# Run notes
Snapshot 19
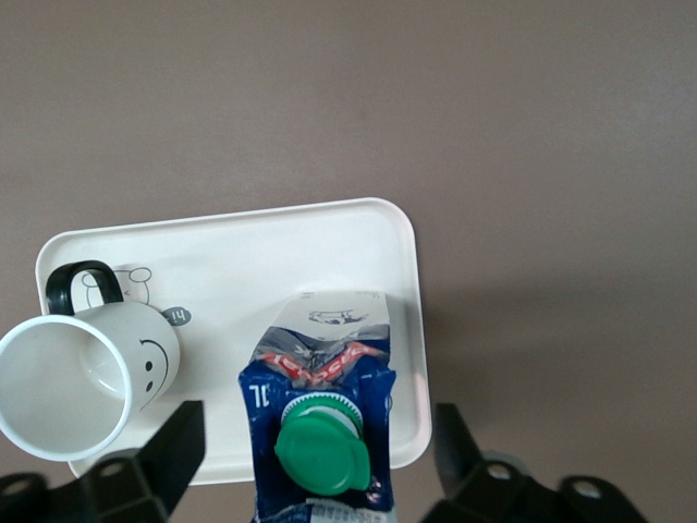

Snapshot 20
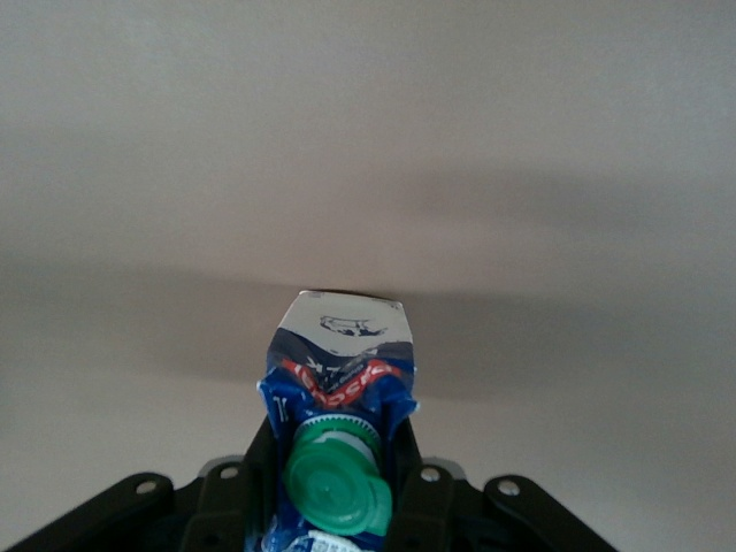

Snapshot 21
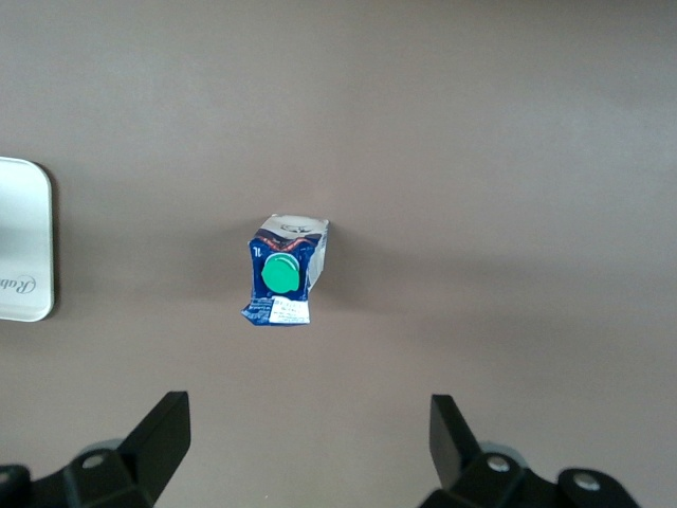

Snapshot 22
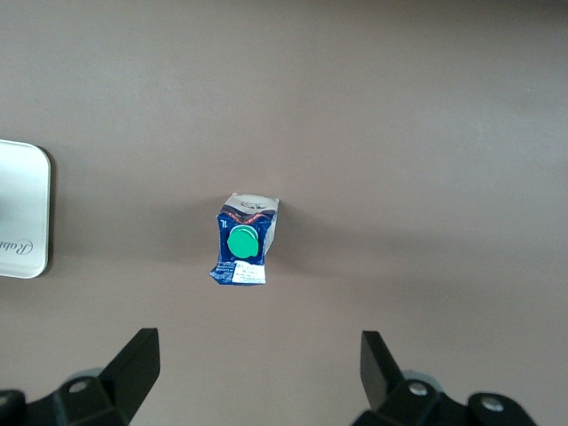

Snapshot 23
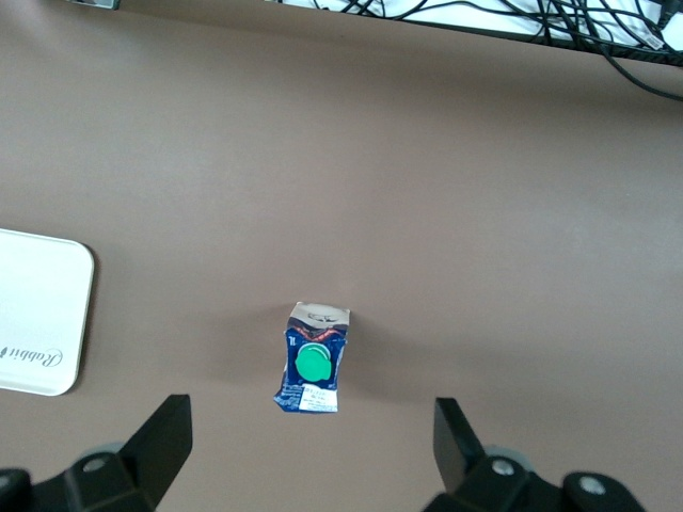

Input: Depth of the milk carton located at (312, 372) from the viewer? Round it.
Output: Its depth is about 40 cm.
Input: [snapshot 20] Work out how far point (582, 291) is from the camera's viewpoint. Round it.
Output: I'd say 32 cm.
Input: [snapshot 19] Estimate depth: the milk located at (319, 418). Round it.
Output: The depth is 15 cm.
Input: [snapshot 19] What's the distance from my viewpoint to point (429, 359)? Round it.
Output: The depth is 35 cm.
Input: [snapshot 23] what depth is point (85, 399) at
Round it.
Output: I'd estimate 58 cm.
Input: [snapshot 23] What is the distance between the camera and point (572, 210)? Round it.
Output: Around 58 cm.
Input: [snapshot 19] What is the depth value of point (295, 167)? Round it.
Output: Its depth is about 34 cm.
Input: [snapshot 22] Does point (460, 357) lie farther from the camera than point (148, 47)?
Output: yes
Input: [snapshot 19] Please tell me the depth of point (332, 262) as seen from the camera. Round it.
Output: About 34 cm.
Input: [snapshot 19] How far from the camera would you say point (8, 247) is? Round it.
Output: Roughly 35 cm from the viewpoint.
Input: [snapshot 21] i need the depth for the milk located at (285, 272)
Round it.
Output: About 37 cm.
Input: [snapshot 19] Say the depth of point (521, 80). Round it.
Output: 33 cm, roughly.
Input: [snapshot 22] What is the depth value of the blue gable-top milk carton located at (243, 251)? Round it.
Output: The depth is 38 cm.
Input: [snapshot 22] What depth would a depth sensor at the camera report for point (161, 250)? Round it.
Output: Roughly 57 cm from the viewpoint.
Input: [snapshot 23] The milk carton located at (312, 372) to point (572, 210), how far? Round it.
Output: Roughly 43 cm in a straight line.
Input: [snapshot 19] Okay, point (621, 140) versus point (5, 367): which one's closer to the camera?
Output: That's point (5, 367).
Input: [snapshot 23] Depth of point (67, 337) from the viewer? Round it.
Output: It's roughly 58 cm from the lens.
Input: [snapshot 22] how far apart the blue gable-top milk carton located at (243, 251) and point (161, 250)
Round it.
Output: Close to 25 cm.
